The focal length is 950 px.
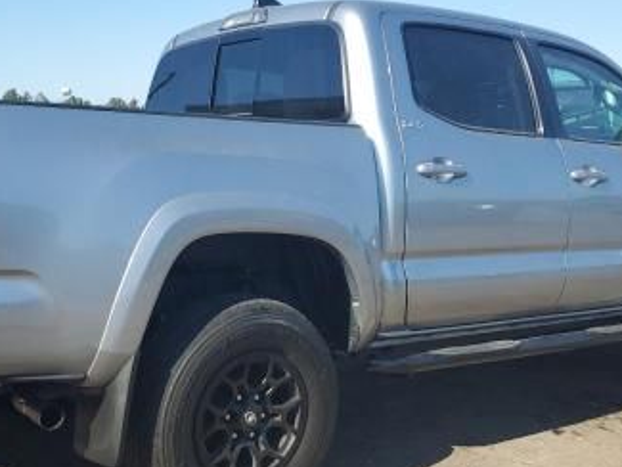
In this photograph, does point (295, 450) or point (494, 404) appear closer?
point (295, 450)

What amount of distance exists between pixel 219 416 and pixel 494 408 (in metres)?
2.39

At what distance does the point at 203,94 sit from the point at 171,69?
421 millimetres

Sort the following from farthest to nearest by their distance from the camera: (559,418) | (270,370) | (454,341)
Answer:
(559,418), (454,341), (270,370)

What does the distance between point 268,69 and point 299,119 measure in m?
0.57

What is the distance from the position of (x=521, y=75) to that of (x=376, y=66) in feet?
3.43

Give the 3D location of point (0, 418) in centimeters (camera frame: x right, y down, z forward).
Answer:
(-161, 96, 484)

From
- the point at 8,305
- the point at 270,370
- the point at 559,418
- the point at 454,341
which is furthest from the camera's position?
the point at 559,418

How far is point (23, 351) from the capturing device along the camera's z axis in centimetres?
306

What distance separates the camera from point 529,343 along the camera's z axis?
15.0 feet

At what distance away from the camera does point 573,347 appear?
4783 mm

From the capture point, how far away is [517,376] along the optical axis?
20.3ft

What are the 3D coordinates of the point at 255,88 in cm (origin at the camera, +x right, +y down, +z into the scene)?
(-27, -69, 460)

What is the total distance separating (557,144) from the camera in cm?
476

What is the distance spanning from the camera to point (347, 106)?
408cm

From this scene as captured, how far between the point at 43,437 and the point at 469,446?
2135 mm

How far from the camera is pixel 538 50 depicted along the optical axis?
193 inches

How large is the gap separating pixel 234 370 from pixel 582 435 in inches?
91.4

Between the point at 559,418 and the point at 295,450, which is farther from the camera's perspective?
the point at 559,418

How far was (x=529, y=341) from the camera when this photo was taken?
4.59 m

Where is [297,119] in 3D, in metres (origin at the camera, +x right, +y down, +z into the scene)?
(-0.06, -0.48, 4.06)

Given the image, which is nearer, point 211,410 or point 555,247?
point 211,410

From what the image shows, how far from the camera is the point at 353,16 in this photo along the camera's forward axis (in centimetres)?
415
